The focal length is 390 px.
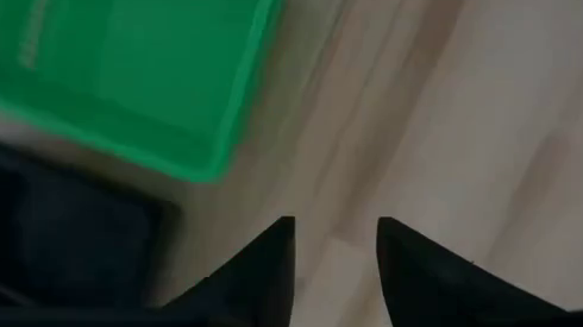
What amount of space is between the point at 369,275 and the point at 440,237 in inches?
2.91

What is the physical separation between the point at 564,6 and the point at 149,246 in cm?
43.5

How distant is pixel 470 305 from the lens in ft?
0.196

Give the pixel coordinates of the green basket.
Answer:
[102, 50]

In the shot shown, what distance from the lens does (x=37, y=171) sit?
39.2 centimetres

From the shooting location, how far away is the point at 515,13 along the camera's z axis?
0.320m

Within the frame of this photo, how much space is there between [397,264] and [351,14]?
0.988ft

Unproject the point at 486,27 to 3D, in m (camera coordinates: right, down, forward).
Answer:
(0.167, -0.116, 0.324)

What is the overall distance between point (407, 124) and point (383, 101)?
2.9 centimetres

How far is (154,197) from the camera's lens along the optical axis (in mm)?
387

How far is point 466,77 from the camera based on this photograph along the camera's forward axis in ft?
1.081

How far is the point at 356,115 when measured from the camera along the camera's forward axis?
0.348m

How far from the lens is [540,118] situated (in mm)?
321

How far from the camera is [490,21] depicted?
32.3 cm

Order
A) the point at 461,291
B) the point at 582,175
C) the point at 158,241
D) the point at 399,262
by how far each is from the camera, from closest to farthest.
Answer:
the point at 461,291 → the point at 399,262 → the point at 582,175 → the point at 158,241

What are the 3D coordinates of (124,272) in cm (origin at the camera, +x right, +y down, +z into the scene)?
(-16.9, 11.1, 39.3)

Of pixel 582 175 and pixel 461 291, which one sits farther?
pixel 582 175

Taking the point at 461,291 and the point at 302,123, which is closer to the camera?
the point at 461,291
